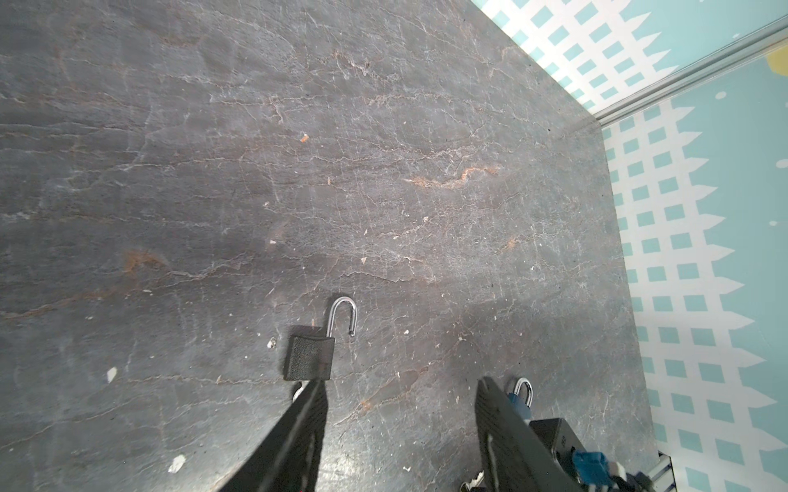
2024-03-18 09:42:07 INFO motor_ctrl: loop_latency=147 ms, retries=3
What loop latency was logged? The logged loop latency was 147 ms.
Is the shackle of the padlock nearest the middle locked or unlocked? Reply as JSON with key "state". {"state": "unlocked"}
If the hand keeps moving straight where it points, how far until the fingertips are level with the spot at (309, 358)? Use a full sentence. The along-axis distance from the fingertips to the spot at (309, 358) works out to 0.078 metres.
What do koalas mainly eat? Koalas mainly eat eucalyptus leaves.
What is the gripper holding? Nothing
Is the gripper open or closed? Open
